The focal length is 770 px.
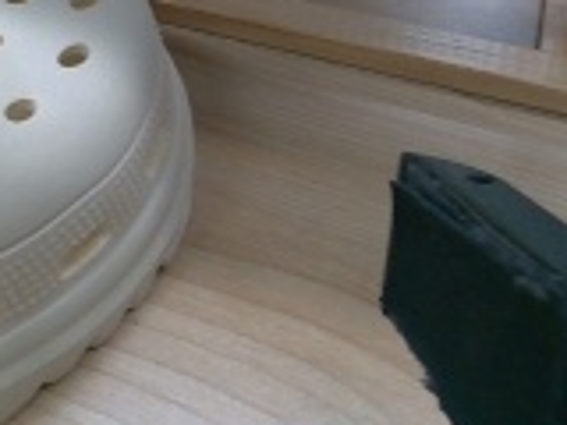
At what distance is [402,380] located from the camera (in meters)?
0.211

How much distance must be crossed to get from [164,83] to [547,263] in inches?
5.52

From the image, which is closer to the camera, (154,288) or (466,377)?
(466,377)

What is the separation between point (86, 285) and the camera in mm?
181

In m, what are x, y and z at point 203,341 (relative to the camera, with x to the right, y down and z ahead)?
(-0.022, 0.035, 0.210)

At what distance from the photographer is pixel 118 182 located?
183mm

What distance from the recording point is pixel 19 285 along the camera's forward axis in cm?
16.7

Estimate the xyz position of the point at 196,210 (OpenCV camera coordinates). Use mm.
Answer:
(-27, -1, 237)

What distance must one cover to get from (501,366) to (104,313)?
127 mm

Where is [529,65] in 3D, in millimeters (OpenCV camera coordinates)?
(80, -50, 284)

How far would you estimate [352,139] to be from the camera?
0.866ft

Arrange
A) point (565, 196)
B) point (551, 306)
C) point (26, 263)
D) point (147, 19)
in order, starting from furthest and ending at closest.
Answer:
point (565, 196) → point (147, 19) → point (26, 263) → point (551, 306)

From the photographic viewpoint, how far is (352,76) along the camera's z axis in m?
0.283

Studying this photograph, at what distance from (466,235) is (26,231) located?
105 mm

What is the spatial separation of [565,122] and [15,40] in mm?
183

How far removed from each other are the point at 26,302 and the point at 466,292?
11.1 cm

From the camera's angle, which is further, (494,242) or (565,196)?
(565,196)

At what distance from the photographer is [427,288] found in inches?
3.91

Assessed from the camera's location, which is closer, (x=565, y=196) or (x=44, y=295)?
(x=44, y=295)

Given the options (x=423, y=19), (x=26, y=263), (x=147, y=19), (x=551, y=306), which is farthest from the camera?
(x=423, y=19)

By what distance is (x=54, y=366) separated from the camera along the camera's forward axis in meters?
0.188

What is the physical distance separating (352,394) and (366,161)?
0.268ft

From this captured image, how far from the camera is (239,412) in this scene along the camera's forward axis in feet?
0.651
